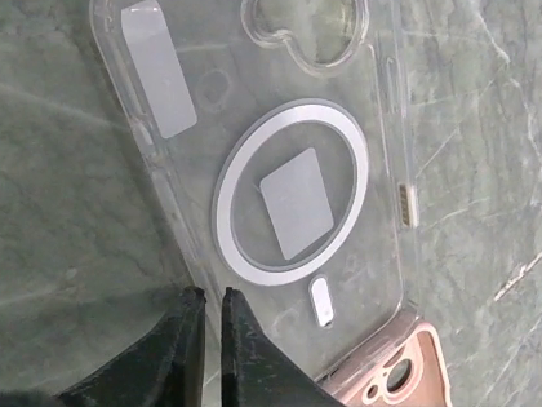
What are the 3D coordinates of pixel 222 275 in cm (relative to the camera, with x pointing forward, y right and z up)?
(15.6, -1.4, -2.0)

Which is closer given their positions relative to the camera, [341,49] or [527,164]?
[341,49]

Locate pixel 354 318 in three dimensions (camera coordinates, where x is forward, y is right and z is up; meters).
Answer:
(0.203, 0.030, -0.042)

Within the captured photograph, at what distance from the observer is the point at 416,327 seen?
21.8 cm

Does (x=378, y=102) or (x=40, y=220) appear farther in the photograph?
(x=378, y=102)

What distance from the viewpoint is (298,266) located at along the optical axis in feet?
0.573

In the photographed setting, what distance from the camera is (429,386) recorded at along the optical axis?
247 mm

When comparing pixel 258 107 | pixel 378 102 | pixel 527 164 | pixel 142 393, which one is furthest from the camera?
pixel 527 164

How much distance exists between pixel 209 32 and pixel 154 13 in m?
0.015

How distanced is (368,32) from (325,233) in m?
0.061

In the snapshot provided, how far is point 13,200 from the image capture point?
0.112 metres

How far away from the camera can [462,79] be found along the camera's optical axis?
0.658ft

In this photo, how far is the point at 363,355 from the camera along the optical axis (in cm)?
20.9

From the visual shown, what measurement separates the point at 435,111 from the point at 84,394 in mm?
157

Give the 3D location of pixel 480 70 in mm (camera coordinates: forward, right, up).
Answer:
(205, 74, 47)

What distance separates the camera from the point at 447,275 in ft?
0.782

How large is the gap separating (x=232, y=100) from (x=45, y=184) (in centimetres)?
5.0

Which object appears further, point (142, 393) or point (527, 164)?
point (527, 164)

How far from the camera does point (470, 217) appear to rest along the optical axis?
9.25 inches

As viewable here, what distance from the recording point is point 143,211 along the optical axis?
133mm

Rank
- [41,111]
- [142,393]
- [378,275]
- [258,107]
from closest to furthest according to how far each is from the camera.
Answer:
[142,393] → [41,111] → [258,107] → [378,275]

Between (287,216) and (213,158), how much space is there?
3.4cm

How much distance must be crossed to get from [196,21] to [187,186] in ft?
0.128
